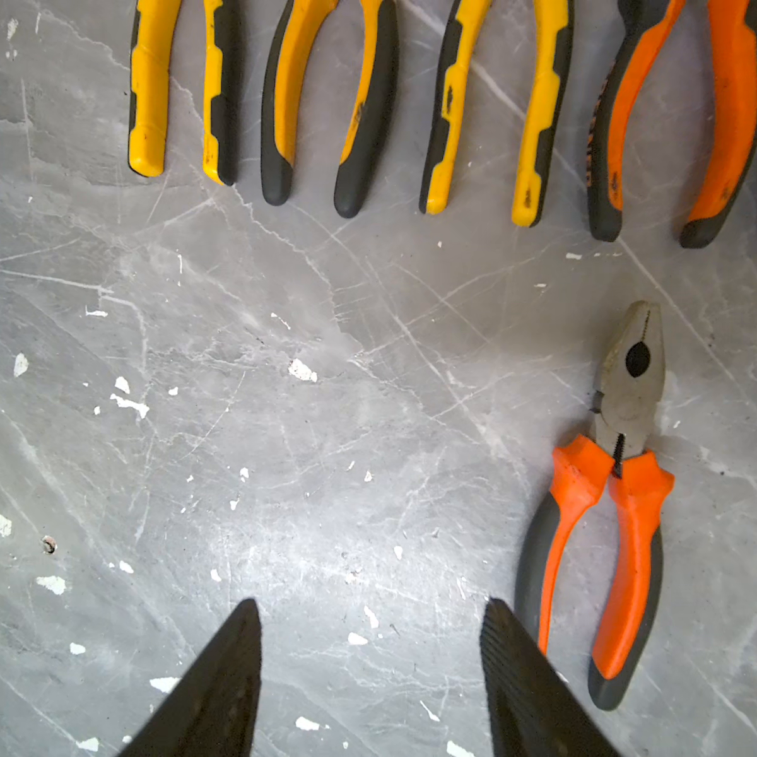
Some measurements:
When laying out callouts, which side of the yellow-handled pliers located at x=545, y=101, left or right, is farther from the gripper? Right
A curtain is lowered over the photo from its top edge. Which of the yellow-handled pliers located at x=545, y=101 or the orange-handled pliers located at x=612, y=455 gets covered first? The yellow-handled pliers
